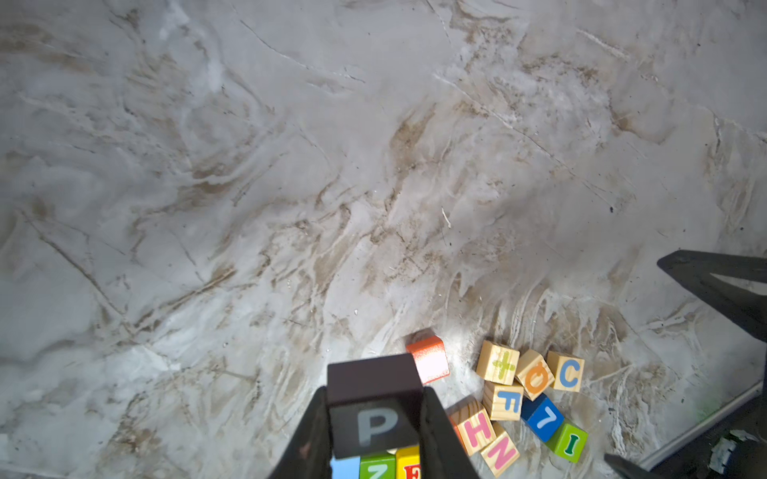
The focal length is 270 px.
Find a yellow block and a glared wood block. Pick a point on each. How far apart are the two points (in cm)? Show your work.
Yellow block: at (408, 458), depth ≈ 21.9 cm
Glared wood block: at (565, 366), depth ≈ 25.3 cm
Offset in the image plane ≈ 16.1 cm
Depth offset = 25.3 − 21.9 = 3.4 cm
Distance = √(offset in the image plane² + depth offset²) = √(16.1² + 3.4²) = 16.5 cm
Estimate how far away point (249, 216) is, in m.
0.209
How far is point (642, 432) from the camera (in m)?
0.292
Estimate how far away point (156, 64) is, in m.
0.195
